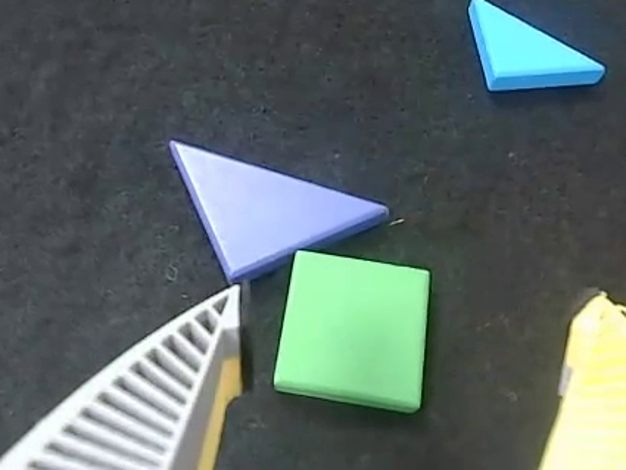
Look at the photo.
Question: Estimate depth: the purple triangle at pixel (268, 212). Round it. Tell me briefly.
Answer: That's 18 centimetres.

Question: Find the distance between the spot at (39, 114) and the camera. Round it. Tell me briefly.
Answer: Roughly 20 centimetres from the viewpoint.

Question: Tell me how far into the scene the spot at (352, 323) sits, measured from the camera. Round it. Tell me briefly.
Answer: The camera is 17 centimetres from the spot at (352, 323).

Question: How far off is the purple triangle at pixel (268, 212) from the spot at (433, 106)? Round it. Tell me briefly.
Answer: About 6 centimetres apart.

